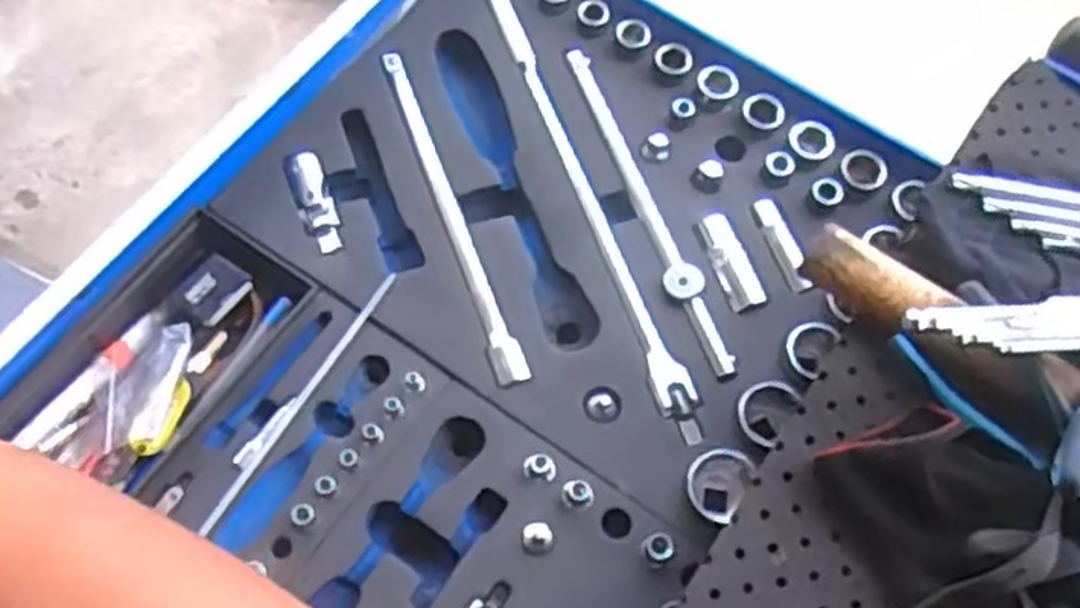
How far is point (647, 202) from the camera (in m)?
0.65
